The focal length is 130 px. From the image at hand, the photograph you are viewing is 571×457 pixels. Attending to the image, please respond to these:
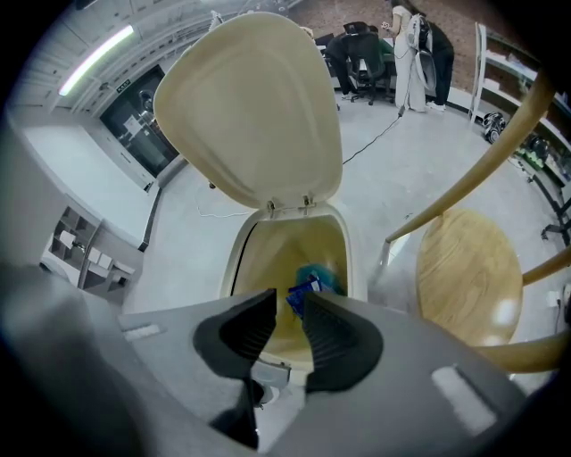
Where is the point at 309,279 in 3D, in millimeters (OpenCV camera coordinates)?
(72, 195, 455)

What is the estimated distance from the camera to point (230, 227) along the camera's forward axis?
873 millimetres

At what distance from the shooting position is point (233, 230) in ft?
2.771

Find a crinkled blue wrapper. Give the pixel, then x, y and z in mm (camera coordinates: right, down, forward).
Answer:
(312, 283), at (83, 202, 441)

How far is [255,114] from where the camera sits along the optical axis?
0.098 m

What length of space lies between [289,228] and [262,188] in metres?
0.097

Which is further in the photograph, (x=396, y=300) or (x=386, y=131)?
(x=386, y=131)

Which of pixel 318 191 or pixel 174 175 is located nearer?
pixel 318 191

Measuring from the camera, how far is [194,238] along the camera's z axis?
0.961 m

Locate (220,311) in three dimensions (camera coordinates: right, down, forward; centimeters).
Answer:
(-3.7, 4.7, 6.1)

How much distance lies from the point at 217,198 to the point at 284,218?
1.149 m

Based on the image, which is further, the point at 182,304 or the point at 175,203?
the point at 175,203

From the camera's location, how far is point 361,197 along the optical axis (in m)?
0.652

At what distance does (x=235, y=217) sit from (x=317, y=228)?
77.8 cm

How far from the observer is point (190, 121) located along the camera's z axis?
0.098 metres

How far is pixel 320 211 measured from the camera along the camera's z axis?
21.5cm

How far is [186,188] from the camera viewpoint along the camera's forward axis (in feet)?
5.680

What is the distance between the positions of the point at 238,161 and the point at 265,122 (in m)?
0.064
